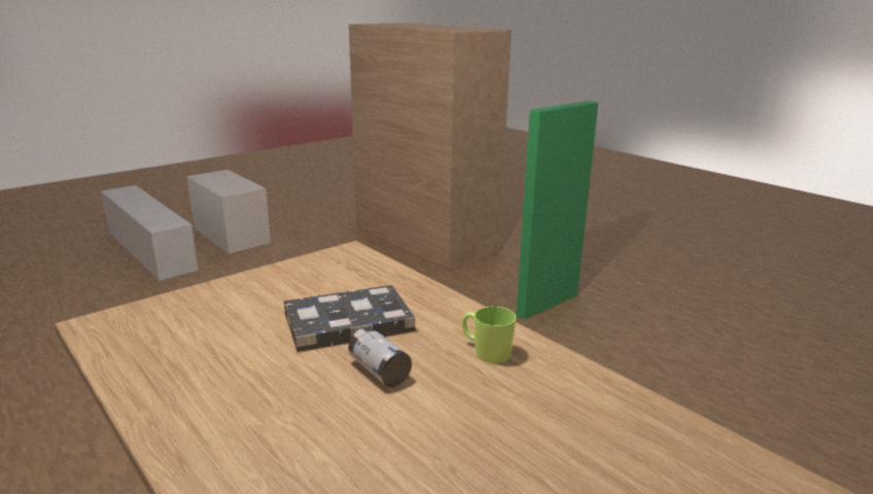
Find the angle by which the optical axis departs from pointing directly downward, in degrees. 68°
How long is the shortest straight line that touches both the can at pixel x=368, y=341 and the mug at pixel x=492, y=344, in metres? 0.142 meters
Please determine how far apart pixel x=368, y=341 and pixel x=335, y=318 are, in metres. 0.162 meters
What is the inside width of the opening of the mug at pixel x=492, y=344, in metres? 0.077 meters
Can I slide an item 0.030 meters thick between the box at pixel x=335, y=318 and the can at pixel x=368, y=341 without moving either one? yes
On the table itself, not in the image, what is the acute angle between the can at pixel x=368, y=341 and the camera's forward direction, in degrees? 38°
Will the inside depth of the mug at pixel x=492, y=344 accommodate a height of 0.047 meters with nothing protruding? yes
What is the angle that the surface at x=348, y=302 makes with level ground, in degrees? 0°
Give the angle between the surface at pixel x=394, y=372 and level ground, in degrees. 90°
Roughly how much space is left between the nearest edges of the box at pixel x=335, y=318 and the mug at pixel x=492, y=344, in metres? 0.103 meters
